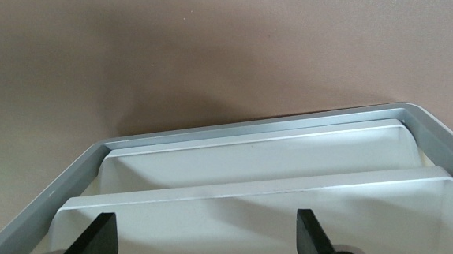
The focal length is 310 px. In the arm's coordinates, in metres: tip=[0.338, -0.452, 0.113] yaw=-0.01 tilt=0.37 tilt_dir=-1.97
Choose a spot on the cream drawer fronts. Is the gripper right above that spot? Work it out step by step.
Cream drawer fronts: pixel (257, 198)
Where the gripper would land: (232, 126)
Offset right in the picture ≈ 0.025 m
Offset up in the picture ≈ -0.007 m
Picture right, in the arm's axes = (cos(yaw), sin(yaw)) = (cos(-0.01), sin(-0.01)) = (1.000, -0.010)
Picture up, in the arm's axes = (-sin(yaw), cos(yaw)) = (0.010, 1.000)
Move = offset right × picture right + offset up × picture up = 0.025 × (1.000, -0.010) + (-0.007) × (0.010, 1.000) = (0.025, -0.007) m
Target = tip + move = (0.338, -0.452) + (0.025, -0.007) = (0.363, -0.459) m
Length of the move = √(0.025² + (-0.007)²) = 0.026 m
Lined up (within 0.02 m)? 0.026 ≥ 0.02, so no
